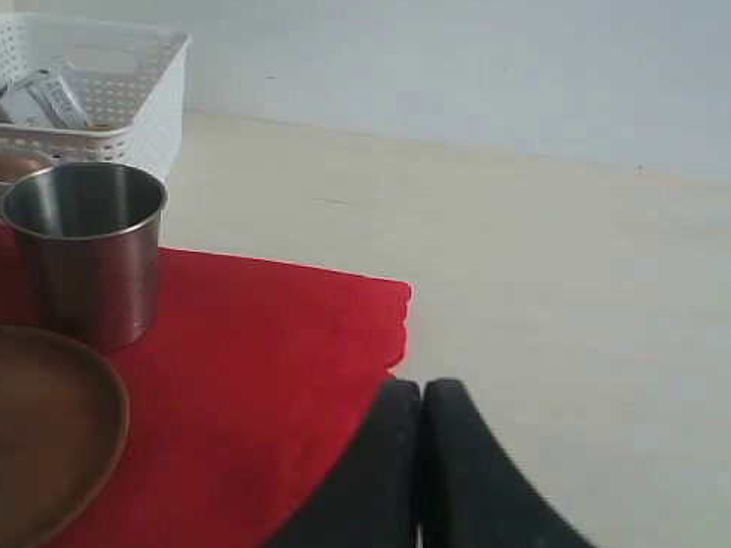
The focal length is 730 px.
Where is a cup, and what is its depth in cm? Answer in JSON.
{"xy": [84, 221], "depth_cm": 41.0}
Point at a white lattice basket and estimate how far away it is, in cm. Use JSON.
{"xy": [124, 70], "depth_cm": 61.5}
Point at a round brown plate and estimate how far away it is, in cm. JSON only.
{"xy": [34, 402], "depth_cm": 34.7}
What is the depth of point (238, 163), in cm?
61.7
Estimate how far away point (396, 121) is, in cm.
69.3
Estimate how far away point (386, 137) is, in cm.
70.0
